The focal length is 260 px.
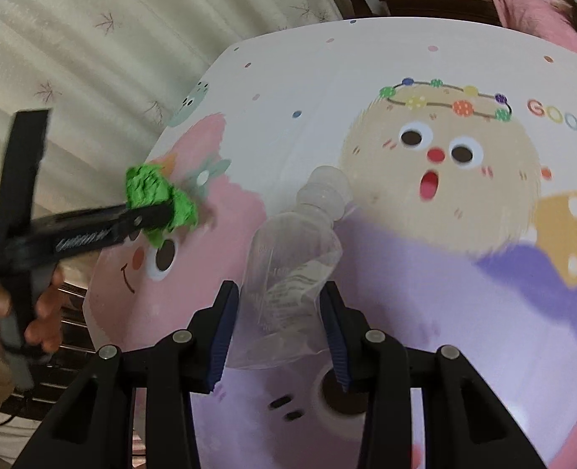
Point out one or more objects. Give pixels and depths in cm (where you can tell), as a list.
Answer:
- table [370,47]: 24.8 cm
- crushed clear plastic bottle [291,265]

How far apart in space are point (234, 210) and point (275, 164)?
0.202 ft

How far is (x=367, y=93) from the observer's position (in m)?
0.23

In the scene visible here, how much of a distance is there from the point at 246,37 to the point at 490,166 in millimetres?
654

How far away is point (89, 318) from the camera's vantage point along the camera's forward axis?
1.218ft

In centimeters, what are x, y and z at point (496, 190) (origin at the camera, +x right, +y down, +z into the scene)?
(15.0, -2.9, 13.9)

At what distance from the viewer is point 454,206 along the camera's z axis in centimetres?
15.4

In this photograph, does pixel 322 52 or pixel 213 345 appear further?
pixel 322 52

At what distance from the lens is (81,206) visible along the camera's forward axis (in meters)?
0.42

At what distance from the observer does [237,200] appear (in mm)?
259

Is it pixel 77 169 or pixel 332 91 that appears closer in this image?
pixel 332 91

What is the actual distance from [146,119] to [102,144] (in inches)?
4.42

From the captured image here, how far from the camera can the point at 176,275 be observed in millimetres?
268

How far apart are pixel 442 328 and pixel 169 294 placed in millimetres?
264

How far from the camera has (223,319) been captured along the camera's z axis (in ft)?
0.31

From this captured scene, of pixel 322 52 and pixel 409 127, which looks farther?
pixel 322 52

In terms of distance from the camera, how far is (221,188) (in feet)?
0.92

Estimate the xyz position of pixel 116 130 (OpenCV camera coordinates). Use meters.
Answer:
(-0.364, -0.216, 0.424)
